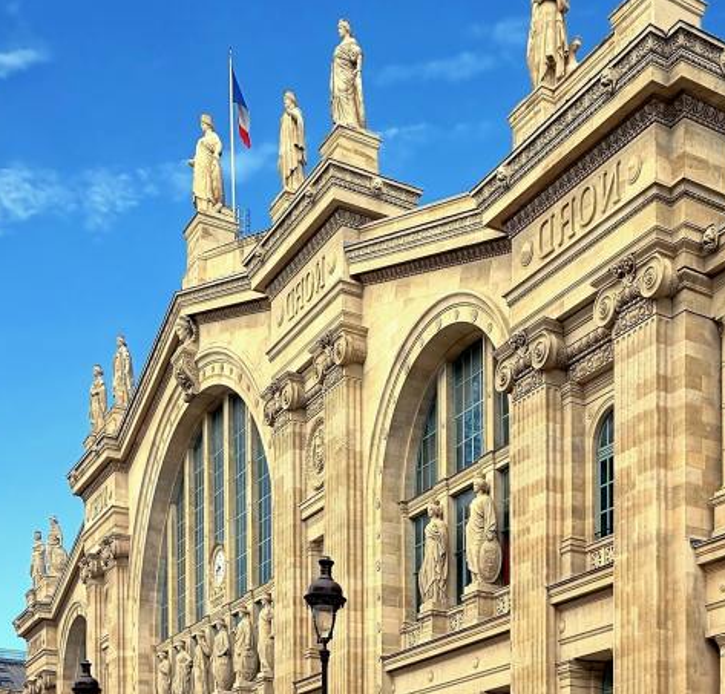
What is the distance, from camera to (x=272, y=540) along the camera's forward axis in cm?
4510

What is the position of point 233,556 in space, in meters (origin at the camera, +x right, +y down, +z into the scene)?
(-4.09, 6.67, 50.01)

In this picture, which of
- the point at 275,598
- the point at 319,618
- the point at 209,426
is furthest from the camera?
the point at 209,426

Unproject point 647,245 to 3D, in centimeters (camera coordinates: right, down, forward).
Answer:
(482, -171, 2662)

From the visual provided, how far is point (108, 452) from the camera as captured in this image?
60.7 m

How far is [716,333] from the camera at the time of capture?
26398 millimetres

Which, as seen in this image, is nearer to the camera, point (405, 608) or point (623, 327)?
point (623, 327)

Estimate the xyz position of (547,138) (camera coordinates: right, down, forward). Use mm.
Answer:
(3517, -3953, 29886)

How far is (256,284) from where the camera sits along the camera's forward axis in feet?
149

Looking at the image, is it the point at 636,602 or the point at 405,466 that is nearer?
the point at 636,602

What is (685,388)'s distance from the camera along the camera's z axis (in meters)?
25.9

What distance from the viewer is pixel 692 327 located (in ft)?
86.0

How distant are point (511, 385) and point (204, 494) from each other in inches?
958

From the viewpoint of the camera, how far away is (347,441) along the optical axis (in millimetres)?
38297

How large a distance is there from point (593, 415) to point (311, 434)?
1361 centimetres

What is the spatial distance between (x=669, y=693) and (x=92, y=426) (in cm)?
4235

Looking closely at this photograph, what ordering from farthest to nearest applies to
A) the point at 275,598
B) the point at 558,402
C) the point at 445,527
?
the point at 275,598
the point at 445,527
the point at 558,402

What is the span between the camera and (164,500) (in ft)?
188

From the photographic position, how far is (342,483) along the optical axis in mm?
38258

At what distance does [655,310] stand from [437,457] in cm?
1116

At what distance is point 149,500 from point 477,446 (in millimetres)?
25160

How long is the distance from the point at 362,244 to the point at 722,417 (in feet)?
46.5

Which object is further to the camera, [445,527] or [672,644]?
[445,527]
